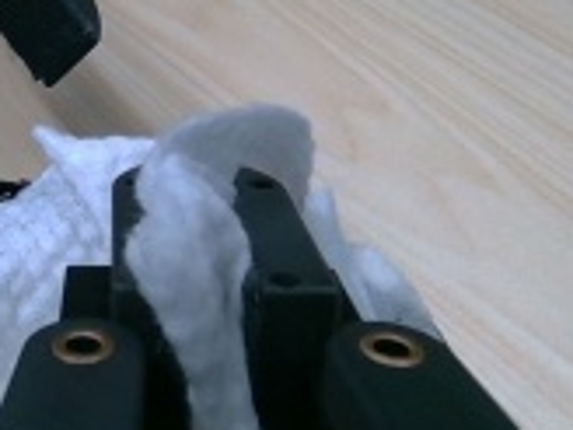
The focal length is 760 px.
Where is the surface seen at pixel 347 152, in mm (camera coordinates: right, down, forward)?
(16, -18, 228)

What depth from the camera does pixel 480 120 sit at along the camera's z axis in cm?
23.7

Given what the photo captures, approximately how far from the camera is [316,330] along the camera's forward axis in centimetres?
7.6

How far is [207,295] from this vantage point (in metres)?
0.077

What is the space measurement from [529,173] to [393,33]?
2.70 inches

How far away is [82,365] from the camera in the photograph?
6.5 cm

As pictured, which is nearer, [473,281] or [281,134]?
[281,134]

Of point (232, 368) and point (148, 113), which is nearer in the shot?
point (232, 368)

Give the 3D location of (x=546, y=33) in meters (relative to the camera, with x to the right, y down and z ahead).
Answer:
(0.081, -0.059, 0.263)

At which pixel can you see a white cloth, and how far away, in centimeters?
(197,221), 7.9 centimeters

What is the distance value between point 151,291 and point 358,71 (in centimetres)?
18.7

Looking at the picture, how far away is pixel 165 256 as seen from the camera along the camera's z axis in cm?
7.6

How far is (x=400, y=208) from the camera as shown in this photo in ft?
0.707

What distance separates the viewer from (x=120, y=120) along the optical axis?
23.4 cm

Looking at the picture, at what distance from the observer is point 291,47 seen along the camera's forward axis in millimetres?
258

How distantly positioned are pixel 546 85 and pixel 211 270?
19.4 centimetres

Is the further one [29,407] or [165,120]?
[165,120]

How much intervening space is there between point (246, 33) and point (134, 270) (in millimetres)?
200
